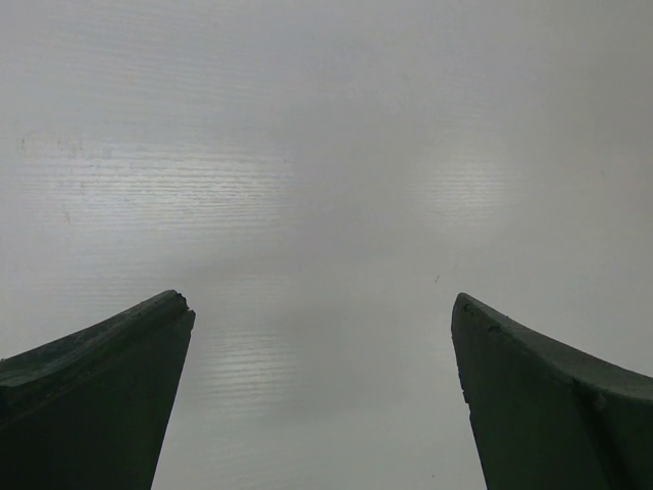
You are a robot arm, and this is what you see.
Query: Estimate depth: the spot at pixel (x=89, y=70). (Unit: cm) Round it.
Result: 28 centimetres
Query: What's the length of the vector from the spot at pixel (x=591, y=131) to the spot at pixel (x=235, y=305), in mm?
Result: 339 millimetres
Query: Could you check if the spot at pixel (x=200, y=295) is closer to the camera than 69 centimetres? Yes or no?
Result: yes
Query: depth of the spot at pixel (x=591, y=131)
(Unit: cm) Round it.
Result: 39 centimetres
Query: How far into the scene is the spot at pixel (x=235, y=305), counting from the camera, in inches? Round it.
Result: 12 inches
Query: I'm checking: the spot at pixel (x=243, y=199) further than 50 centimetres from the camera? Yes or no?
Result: no
